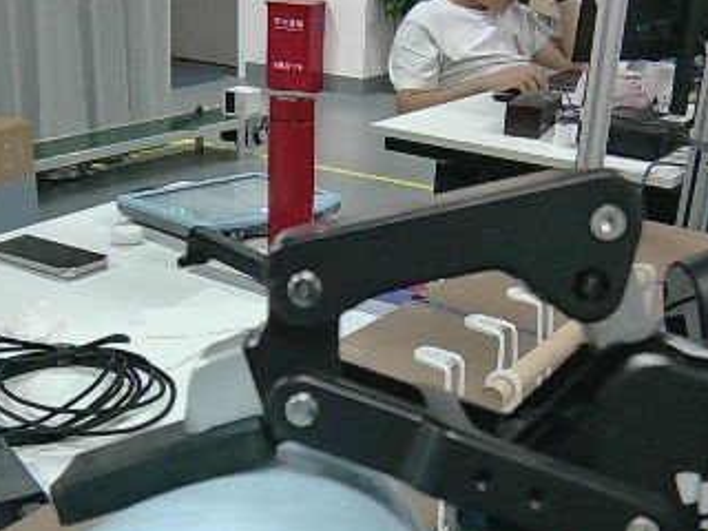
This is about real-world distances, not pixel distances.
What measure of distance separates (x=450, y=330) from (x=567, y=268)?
0.876 m

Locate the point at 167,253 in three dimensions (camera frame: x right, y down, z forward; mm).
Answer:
(-261, -16, 1437)

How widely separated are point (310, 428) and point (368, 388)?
12mm

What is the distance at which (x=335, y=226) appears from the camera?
161mm

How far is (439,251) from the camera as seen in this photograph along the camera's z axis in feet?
0.530

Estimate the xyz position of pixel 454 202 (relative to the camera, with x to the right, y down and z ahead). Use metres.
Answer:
(0.016, -0.010, 0.162)

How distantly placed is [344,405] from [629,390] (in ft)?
0.153

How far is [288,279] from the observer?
15.9 centimetres

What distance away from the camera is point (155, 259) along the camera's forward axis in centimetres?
140.5

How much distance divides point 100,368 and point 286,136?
17.68 inches

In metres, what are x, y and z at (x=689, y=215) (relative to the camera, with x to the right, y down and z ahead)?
(0.623, -0.091, 1.929)

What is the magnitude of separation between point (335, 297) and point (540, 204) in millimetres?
35

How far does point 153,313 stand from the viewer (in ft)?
4.040

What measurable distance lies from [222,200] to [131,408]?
2.062ft

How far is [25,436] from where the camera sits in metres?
0.923

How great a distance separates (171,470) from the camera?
0.537 feet

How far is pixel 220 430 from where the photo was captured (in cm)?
16.5

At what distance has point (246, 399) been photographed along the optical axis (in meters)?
0.165
